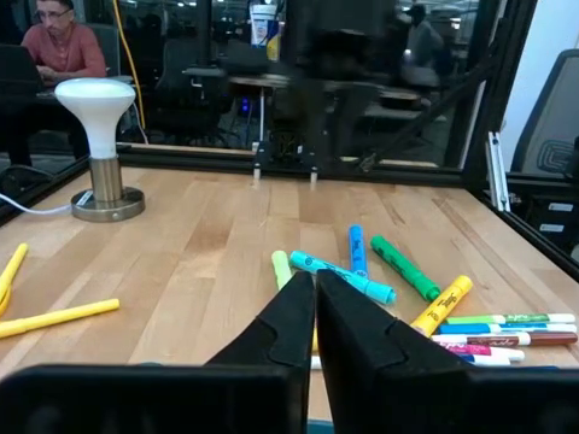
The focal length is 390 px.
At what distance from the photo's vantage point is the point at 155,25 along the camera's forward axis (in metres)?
2.965

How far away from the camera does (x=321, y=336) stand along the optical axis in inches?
3.65

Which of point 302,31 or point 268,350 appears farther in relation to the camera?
point 302,31

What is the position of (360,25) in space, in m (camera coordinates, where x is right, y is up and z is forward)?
(0.056, 0.154, 0.315)

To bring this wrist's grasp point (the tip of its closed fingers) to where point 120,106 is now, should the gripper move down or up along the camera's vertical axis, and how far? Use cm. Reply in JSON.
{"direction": "up", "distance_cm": 16.5}

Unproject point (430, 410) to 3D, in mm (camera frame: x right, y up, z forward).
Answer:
(15, -21, 42)

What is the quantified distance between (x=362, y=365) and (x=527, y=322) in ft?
1.249

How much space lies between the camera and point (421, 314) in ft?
1.295

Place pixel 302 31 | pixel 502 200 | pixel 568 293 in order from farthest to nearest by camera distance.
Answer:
pixel 502 200, pixel 568 293, pixel 302 31

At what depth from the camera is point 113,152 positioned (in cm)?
53.9

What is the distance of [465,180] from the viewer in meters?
0.776

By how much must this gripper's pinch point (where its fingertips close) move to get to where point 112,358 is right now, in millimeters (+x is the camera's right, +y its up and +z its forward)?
(-149, -93, 197)

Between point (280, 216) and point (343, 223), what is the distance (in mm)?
94

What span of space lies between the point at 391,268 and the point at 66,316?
34.9 centimetres

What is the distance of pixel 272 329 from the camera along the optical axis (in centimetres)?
6.9

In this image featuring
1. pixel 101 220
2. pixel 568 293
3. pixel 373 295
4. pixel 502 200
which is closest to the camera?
pixel 373 295

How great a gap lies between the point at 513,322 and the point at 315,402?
211 millimetres

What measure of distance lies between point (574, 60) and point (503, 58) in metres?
0.687

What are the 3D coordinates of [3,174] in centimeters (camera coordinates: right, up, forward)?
(-44.3, 6.6, 58.7)

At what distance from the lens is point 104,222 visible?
0.523 metres

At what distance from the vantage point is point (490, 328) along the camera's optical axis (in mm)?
360

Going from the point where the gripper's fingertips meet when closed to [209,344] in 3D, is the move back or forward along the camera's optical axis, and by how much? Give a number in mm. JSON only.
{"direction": "forward", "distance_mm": 220}

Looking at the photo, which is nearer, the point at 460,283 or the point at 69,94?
the point at 460,283

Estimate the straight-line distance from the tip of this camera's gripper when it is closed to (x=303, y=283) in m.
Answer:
0.016

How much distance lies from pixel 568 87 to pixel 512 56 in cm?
67.6

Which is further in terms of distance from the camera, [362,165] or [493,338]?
[362,165]

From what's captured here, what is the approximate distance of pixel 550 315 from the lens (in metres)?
0.410
